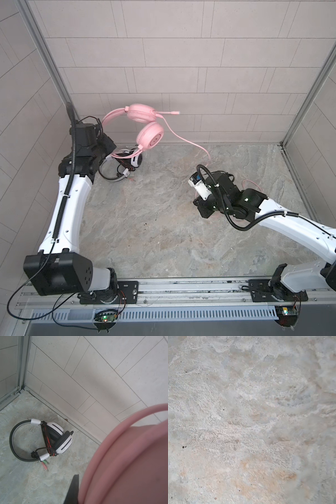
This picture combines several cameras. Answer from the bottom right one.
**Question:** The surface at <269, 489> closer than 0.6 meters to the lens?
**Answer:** yes

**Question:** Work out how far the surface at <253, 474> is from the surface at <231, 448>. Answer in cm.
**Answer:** 5.5 centimeters

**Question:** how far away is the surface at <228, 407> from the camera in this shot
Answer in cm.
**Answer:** 33.2 centimeters

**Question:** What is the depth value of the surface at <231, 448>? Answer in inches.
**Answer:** 11.8 inches

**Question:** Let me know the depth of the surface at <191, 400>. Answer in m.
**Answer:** 0.339 meters

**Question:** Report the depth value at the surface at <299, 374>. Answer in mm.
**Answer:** 357 millimeters

